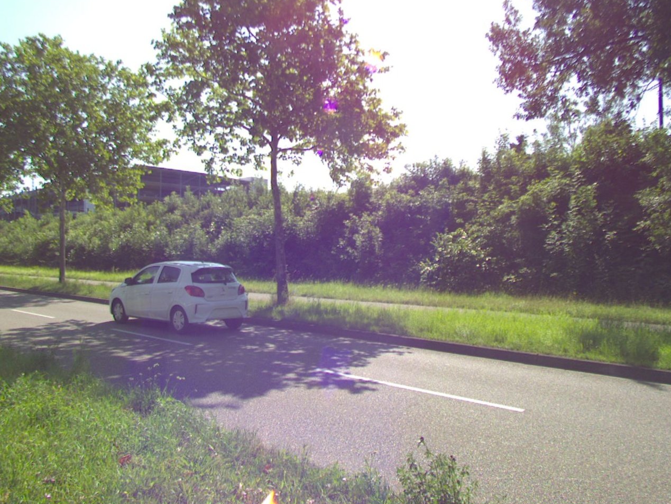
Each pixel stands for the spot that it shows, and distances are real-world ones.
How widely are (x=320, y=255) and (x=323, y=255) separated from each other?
47 cm

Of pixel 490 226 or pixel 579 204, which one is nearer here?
pixel 579 204

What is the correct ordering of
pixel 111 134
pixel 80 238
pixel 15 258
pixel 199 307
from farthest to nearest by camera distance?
pixel 15 258, pixel 80 238, pixel 111 134, pixel 199 307

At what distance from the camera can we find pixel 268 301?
1023cm

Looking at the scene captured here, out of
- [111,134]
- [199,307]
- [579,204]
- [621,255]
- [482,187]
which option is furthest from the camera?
[482,187]

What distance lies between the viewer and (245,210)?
36.1m

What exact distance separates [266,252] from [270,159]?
533 inches

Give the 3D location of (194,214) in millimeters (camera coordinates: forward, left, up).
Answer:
(43559, 11835, 3060)

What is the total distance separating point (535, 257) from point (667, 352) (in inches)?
589

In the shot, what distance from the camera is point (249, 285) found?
1005 centimetres

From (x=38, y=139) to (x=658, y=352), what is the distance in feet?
73.3

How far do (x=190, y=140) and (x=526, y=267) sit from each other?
551 inches

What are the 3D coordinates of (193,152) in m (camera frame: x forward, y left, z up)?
(17.53, 4.81, 3.29)

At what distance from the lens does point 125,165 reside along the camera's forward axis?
24229 millimetres

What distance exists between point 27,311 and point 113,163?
9918 millimetres

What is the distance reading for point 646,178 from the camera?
22.1 meters

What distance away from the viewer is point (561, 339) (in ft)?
29.9

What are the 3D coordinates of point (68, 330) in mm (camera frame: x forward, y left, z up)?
(11110, 5804, -1647)

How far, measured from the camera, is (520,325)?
10.4 metres

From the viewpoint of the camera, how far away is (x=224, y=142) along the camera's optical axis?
54.5 ft

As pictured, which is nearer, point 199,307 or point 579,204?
point 199,307

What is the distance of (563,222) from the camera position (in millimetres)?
23783

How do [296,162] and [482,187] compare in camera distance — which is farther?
[482,187]
